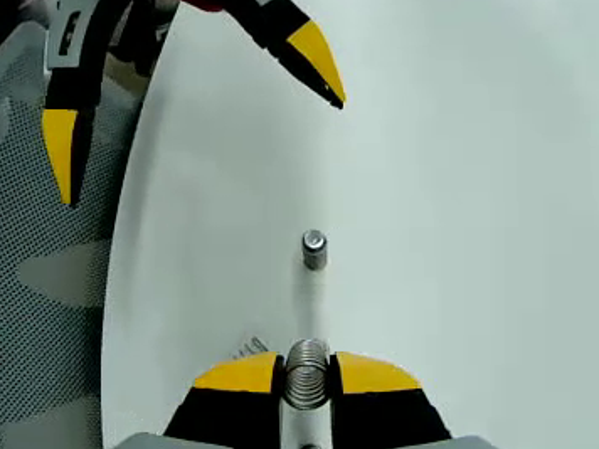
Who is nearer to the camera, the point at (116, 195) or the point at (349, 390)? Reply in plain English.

Closer: the point at (349, 390)

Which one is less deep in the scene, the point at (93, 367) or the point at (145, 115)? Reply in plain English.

Should be the point at (93, 367).

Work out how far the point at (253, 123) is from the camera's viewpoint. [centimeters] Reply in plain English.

Roughly 30.2 cm.

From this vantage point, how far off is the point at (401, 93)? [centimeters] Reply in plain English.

Roughly 30.4 cm.

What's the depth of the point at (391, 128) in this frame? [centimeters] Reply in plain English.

That's 29.3 cm.

